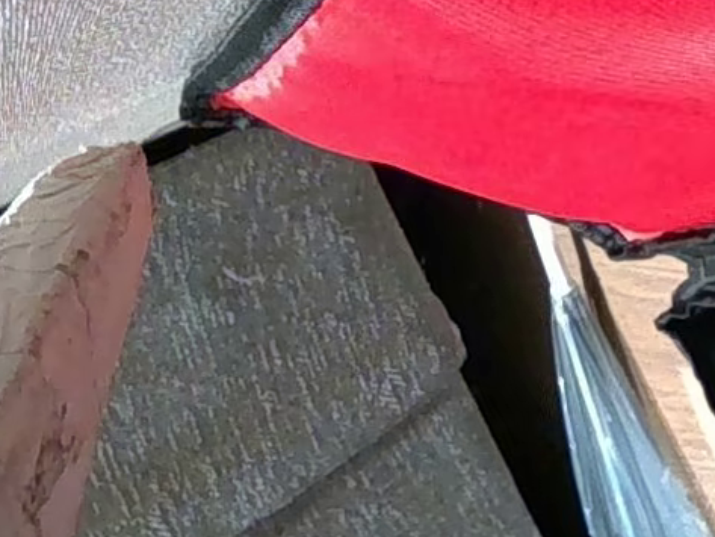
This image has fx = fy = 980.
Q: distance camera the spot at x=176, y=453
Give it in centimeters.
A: 66.6 centimeters
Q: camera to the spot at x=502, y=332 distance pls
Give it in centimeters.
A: 80.4 centimeters
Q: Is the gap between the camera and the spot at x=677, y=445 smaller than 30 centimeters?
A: no
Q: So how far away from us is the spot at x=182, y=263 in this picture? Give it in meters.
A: 0.660 meters
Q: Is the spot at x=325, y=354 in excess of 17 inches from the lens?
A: yes
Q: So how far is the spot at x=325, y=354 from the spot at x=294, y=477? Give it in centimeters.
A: 8.8 centimeters
